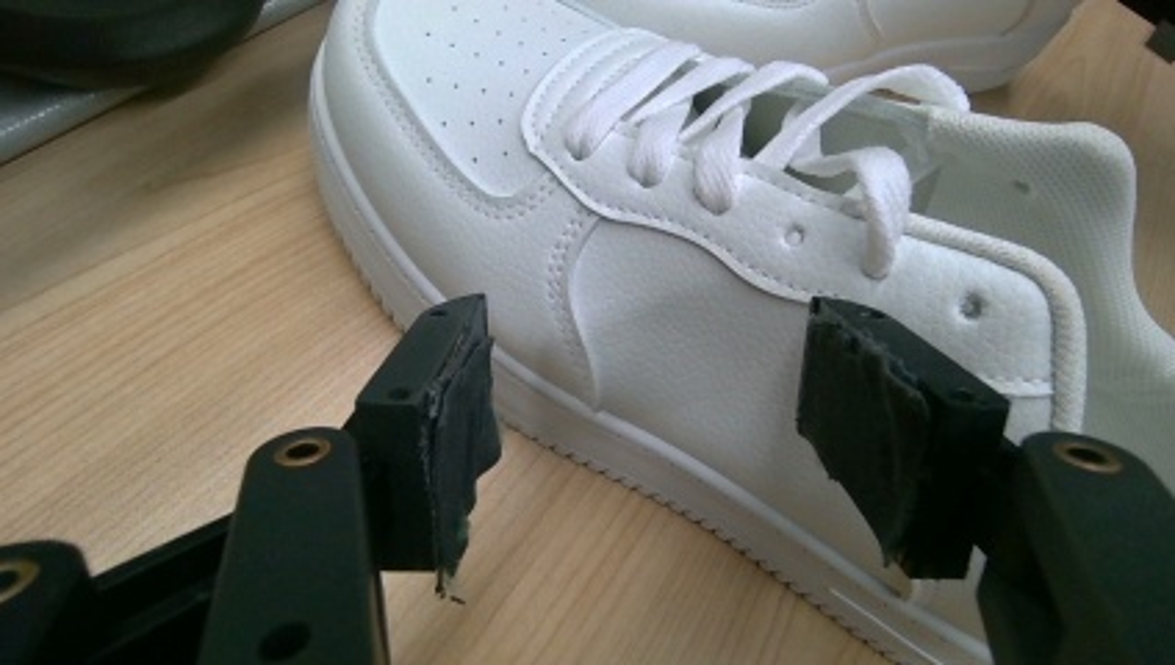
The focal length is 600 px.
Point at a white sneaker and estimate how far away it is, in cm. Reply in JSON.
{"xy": [525, 187], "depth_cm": 13.7}
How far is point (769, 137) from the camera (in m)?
0.12
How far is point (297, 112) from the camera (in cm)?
19.8
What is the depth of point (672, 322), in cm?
13.0
